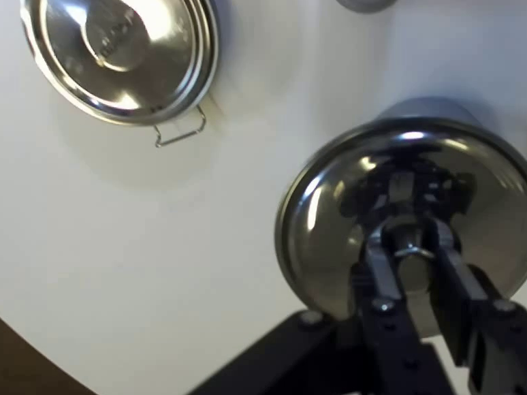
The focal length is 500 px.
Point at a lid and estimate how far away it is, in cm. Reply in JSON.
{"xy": [120, 37], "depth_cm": 27.3}
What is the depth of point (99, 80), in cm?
28.4
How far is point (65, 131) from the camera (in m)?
0.341
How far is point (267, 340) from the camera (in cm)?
11.3
